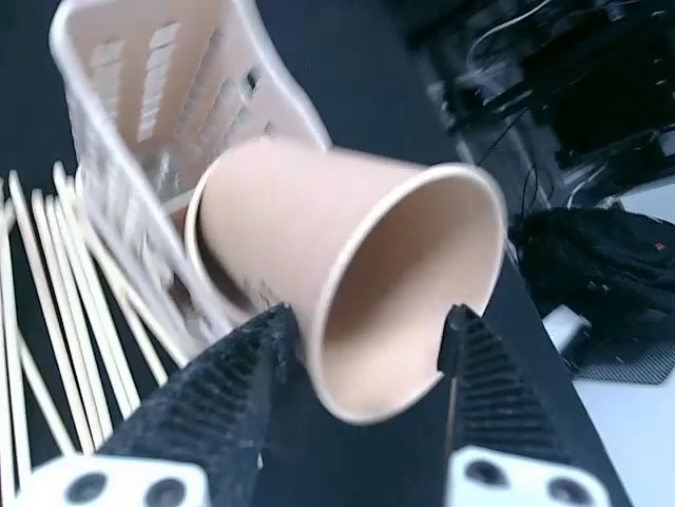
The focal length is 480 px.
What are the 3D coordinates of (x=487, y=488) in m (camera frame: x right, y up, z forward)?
(0.024, -0.037, 0.074)

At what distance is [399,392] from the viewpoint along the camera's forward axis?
0.556ft

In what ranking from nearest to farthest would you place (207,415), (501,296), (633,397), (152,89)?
(207,415) < (152,89) < (501,296) < (633,397)

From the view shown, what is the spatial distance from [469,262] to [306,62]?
25.8cm

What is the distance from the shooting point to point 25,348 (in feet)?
0.90

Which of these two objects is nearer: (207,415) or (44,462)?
(207,415)

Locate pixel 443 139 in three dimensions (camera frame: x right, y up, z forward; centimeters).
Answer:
(10.0, 9.5, 42.8)

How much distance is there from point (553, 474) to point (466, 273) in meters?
0.11

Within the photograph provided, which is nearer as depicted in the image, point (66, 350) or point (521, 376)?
point (521, 376)

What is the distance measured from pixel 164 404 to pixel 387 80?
0.37m

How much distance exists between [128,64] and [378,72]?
0.23 metres

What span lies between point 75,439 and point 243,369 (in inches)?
9.03

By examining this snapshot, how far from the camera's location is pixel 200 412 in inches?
3.64

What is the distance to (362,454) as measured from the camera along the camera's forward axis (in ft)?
1.13

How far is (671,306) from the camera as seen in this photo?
3.264 feet

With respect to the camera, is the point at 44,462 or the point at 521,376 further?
the point at 44,462

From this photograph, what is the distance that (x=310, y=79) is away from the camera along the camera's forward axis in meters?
0.38

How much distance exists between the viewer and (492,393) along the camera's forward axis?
98mm

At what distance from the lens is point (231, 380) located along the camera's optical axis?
0.10 meters

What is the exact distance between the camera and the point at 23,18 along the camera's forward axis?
0.30 metres

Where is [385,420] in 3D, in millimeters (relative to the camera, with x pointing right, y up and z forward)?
(40, -129, 356)

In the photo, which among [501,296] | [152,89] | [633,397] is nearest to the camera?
[152,89]

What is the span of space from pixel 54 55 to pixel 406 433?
35.6 centimetres
